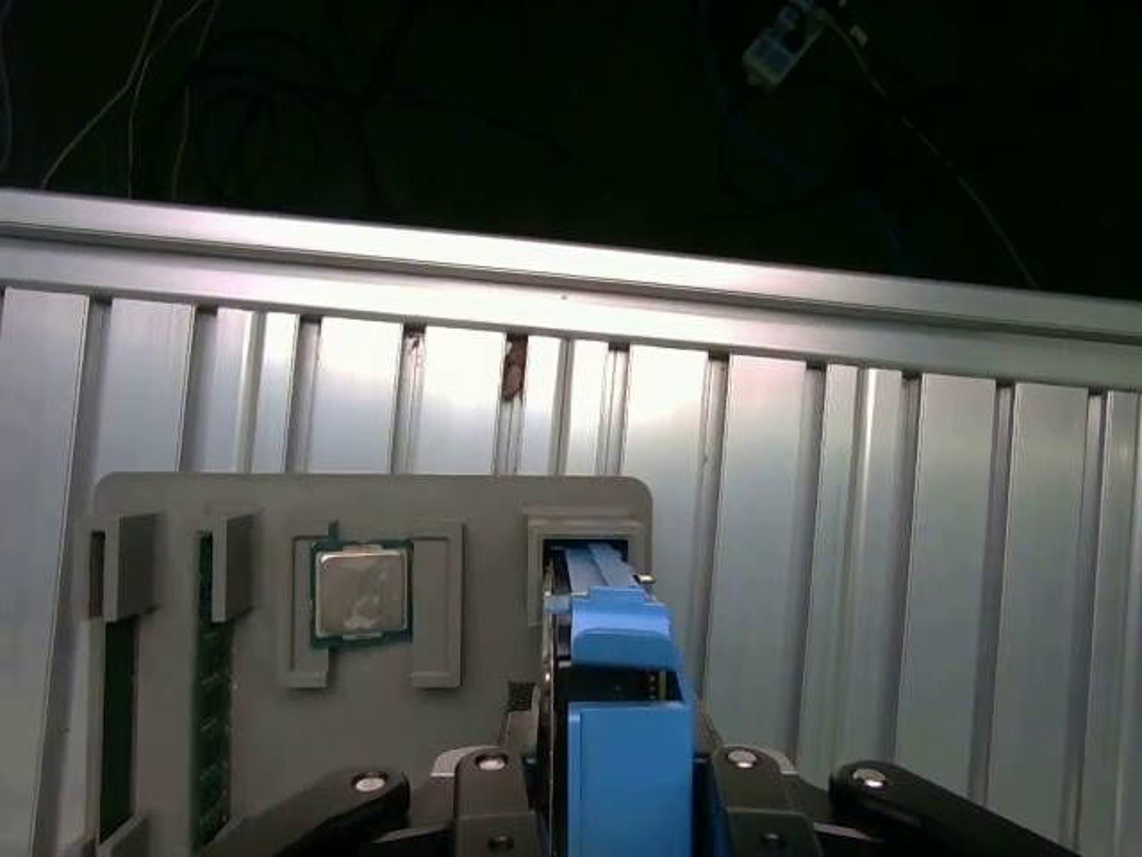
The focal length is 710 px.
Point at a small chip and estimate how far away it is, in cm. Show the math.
Pixel: (359, 579)
Endpoints: (360, 543), (360, 640)
Apparent span = 640 - 543 = 97 px
True span ~ 3.5 cm
Depth = focal length * true span / apparent span = 710 * 3.5 / 97 = 25.6 cm
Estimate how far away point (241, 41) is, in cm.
108.5
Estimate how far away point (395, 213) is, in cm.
109.1
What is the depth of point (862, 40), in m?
1.12
